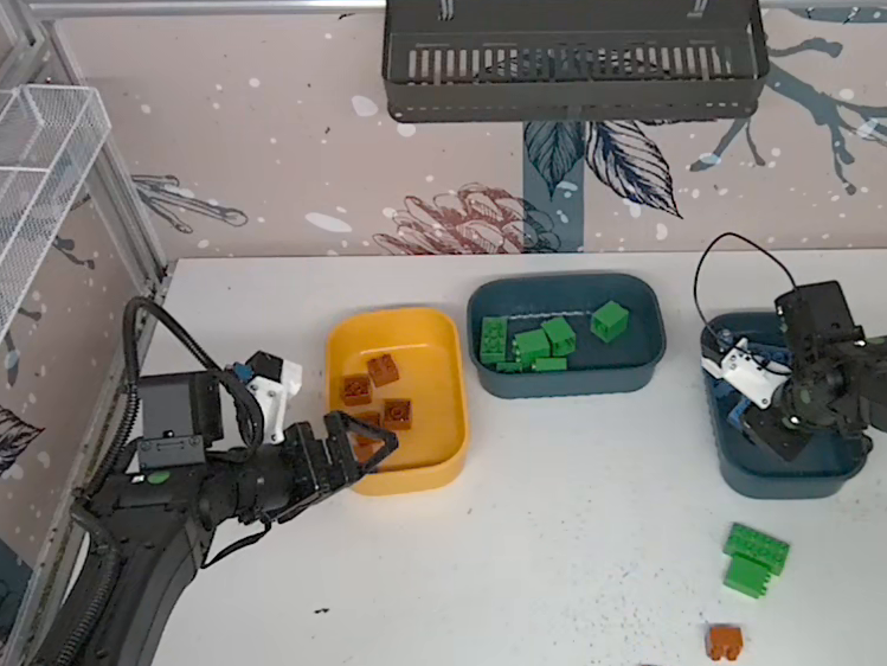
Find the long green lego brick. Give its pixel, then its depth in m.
(494, 328), 1.144 m
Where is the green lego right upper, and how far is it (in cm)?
(754, 545), 94.2 cm
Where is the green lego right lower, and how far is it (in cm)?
(745, 576), 92.6 cm
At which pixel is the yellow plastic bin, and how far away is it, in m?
(402, 370), 1.109 m
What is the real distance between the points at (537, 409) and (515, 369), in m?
0.058
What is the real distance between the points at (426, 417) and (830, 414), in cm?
49.1
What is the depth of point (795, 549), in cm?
95.6
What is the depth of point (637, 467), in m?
1.018
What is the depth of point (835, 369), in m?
0.728
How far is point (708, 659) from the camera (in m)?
0.872
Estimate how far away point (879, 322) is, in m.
1.181
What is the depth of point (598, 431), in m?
1.067
